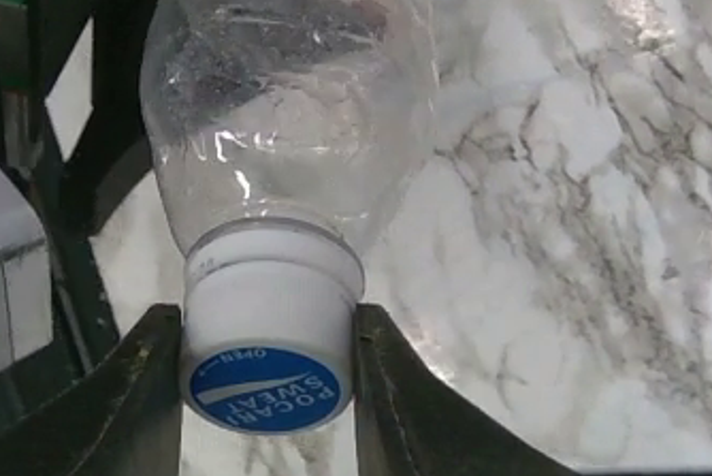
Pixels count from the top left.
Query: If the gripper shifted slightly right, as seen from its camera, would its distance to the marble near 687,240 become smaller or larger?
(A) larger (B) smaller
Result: B
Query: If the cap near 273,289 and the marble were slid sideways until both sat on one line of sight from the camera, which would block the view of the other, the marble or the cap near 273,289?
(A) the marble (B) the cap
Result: B
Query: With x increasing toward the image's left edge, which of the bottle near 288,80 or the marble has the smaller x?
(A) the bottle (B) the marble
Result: B
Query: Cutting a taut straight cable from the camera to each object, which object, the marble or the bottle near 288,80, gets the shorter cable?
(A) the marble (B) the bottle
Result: B
